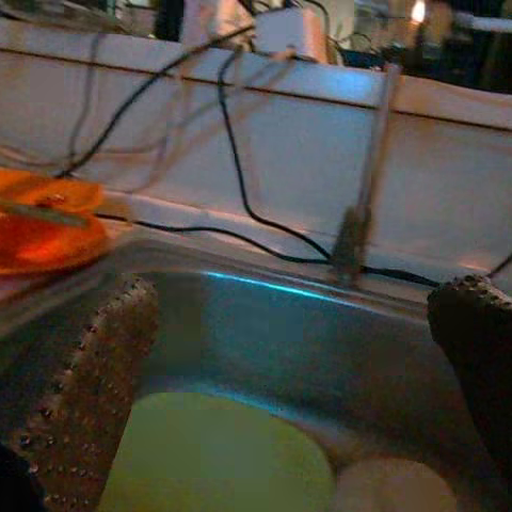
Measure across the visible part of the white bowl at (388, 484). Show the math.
True size ≈ 10.2 cm
Edges: (337, 484), (448, 484)
Size in pixels = 448 − 337 = 111 px
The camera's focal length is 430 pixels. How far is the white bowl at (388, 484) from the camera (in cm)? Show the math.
Distance = focal length × true size ÷ size in pixels = 430 × 10.2 ÷ 111 = 39.5 cm
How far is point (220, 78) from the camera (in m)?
0.475
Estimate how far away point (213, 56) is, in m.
0.492
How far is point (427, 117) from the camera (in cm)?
46.1
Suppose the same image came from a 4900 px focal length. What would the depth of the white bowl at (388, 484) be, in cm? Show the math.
Distance = focal length × true size ÷ size in pixels = 4900 × 10.2 ÷ 111 = 450.3 cm
